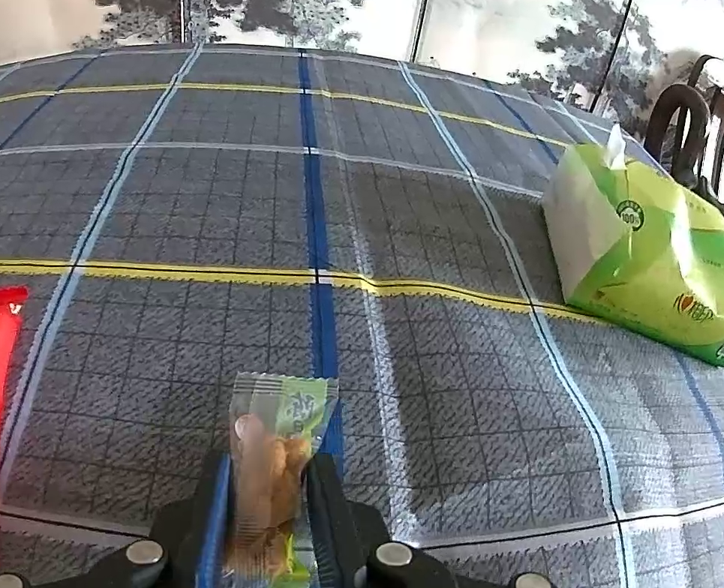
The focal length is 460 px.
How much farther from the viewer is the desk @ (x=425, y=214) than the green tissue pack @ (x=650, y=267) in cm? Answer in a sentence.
The gap is 5.1 cm.
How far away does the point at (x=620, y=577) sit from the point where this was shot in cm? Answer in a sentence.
The camera is 12.1 cm from the point at (x=620, y=577).
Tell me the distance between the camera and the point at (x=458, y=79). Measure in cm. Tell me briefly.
46.3 cm.
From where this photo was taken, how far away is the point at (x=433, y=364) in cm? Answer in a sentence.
I'd say 17.0 cm.
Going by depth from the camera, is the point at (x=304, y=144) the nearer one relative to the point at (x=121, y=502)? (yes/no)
no
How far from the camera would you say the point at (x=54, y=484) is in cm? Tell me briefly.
Depth: 10.5 cm.
